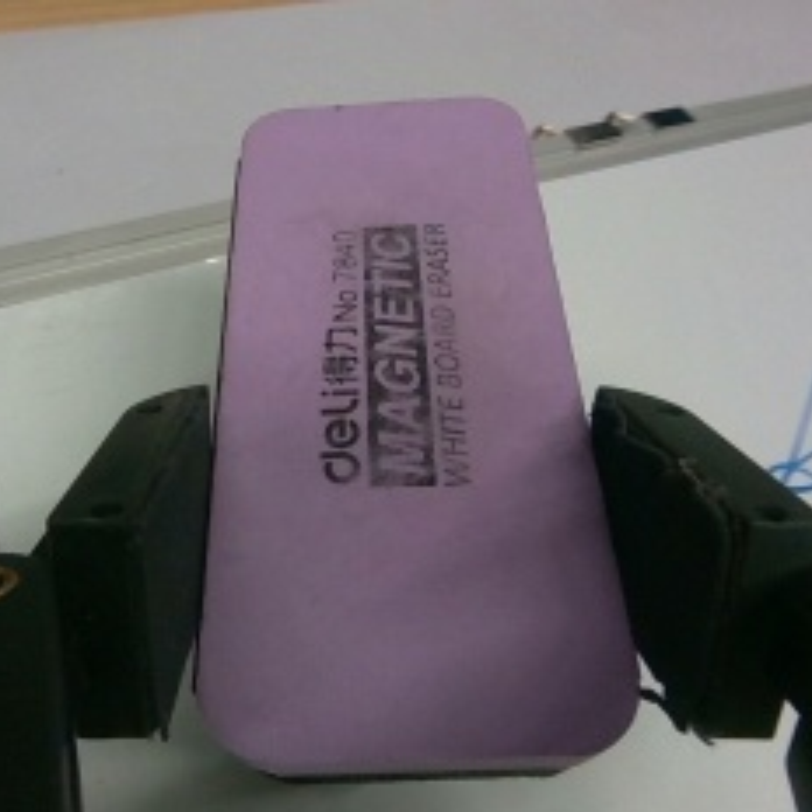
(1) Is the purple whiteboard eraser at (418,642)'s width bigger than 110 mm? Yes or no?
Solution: No
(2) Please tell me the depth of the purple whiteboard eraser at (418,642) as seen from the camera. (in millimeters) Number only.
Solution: 86
